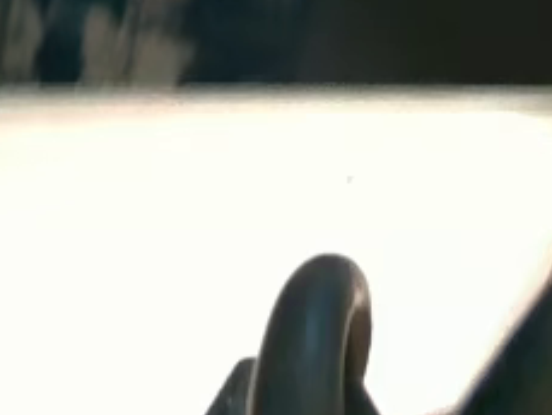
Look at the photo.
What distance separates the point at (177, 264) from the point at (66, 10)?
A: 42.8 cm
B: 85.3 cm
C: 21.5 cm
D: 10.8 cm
C
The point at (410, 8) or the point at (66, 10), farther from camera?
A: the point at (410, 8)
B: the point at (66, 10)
A
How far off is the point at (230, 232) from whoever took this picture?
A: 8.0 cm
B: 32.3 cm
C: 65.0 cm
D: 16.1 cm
C
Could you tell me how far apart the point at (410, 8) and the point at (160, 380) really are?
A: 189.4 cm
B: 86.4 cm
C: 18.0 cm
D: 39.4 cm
D
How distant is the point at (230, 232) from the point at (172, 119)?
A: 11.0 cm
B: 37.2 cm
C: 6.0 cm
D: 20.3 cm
A
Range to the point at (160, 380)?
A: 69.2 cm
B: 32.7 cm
A
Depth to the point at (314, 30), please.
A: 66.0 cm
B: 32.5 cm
A
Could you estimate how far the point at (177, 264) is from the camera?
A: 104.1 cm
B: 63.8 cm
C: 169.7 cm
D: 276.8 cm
B
